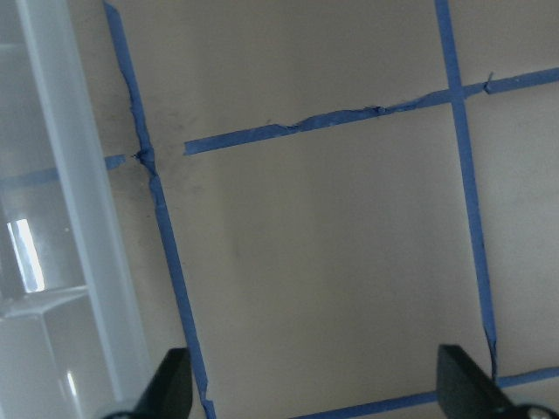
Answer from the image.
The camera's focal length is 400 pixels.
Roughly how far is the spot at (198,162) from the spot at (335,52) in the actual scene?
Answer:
13.1 centimetres
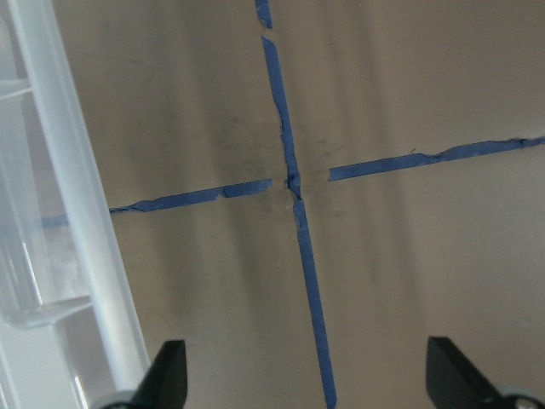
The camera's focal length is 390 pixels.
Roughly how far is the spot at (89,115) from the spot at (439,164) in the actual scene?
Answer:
28.1 centimetres
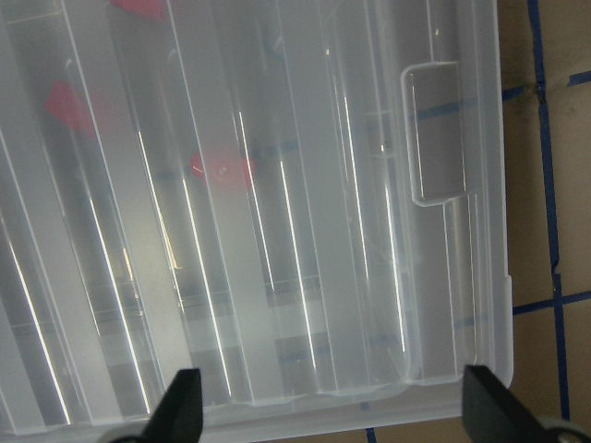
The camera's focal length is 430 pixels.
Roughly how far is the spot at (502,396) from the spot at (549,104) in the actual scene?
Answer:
40.4 centimetres
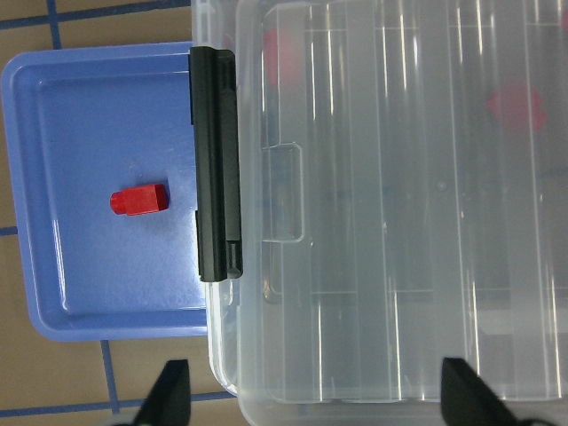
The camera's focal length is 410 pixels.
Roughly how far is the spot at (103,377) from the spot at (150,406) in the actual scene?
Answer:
47.6 centimetres
